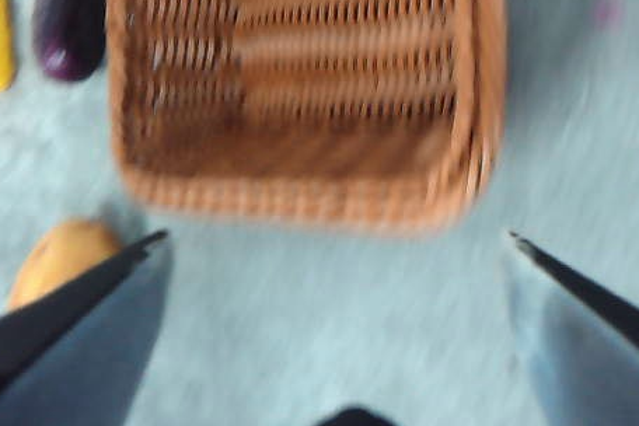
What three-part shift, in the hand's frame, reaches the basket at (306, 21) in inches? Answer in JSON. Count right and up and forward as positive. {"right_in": -0.7, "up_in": 0.4, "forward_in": 7.1}
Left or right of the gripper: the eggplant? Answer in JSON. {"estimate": "left"}
